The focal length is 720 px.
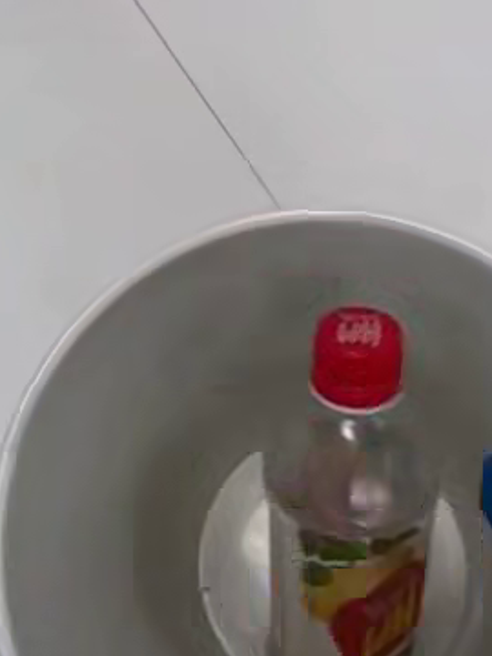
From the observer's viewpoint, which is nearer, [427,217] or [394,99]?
[427,217]

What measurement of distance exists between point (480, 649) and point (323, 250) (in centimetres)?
21.0

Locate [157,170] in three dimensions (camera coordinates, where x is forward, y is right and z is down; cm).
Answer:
(53.9, -6.7, -12.1)

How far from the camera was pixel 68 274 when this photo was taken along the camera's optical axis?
1.698 ft

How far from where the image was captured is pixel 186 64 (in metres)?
0.57

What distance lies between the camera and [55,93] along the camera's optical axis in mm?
580

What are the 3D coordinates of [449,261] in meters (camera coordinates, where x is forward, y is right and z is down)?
(0.255, 0.071, -0.024)

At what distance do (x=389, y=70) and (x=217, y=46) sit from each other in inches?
5.53

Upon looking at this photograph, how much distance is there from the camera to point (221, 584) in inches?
16.17

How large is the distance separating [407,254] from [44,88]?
1.417 feet

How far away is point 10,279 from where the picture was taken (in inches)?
20.58

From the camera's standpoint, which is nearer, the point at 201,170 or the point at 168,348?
the point at 168,348

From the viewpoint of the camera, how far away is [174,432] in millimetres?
349

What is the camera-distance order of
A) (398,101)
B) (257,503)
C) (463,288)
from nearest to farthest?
1. (463,288)
2. (257,503)
3. (398,101)

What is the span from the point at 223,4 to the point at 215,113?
0.12 meters

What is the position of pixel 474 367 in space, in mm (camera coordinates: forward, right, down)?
(293, 91, 15)

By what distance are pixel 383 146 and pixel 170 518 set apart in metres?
0.31

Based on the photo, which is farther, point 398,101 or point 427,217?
point 398,101

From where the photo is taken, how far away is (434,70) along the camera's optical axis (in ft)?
1.78

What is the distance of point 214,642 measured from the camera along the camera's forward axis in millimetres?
391

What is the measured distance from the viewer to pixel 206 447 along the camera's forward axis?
38.7cm

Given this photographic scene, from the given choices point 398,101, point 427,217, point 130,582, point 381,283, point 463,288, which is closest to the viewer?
point 463,288

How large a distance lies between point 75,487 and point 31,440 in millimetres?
42
